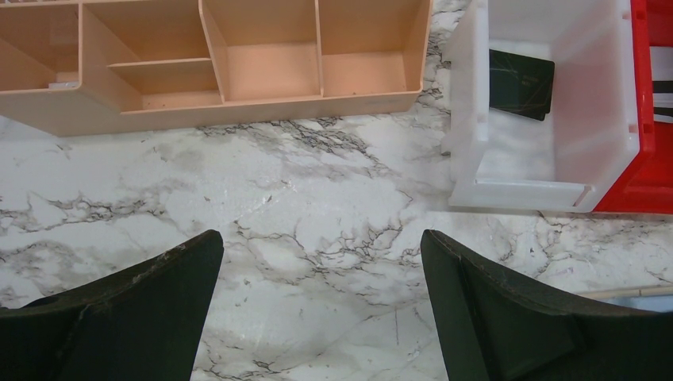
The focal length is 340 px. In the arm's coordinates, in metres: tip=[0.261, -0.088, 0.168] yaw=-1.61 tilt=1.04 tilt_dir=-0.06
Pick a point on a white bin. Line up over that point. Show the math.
White bin: at (528, 164)
Where the gripper would land: (322, 246)
Offset right in the image ≈ 0.192 m
Offset up in the image ≈ 0.075 m
Image right, in the arm's axes = (cos(yaw), sin(yaw)) = (cos(-1.61), sin(-1.61)) = (-0.039, -0.999)
Image up, in the arm's axes = (-sin(yaw), cos(yaw)) = (0.999, -0.039)
Move = offset right · image right + offset up · image up = 0.192 · (-0.039, -0.999) + 0.075 · (0.999, -0.039) = (0.067, -0.195) m
Target = tip + move = (0.261, -0.088) + (0.067, -0.195) = (0.328, -0.283) m
Length of the move = √(0.067² + (-0.195)²) = 0.206 m
Lined up already (within 0.02 m)? 0.206 ≥ 0.02, so no
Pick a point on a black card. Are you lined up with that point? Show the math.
Black card: at (522, 75)
Where the gripper would land: (322, 246)
Offset right in the image ≈ 0.189 m
Offset up in the image ≈ 0.161 m
Image right, in the arm's axes = (cos(yaw), sin(yaw)) = (cos(-1.61), sin(-1.61)) = (-0.039, -0.999)
Image up, in the arm's axes = (-sin(yaw), cos(yaw)) = (0.999, -0.039)
Move = offset right · image right + offset up · image up = 0.189 · (-0.039, -0.999) + 0.161 · (0.999, -0.039) = (0.153, -0.195) m
Target = tip + move = (0.261, -0.088) + (0.153, -0.195) = (0.414, -0.283) m
Length of the move = √(0.153² + (-0.195)²) = 0.248 m
Lined up (within 0.02 m)? 0.248 ≥ 0.02, so no
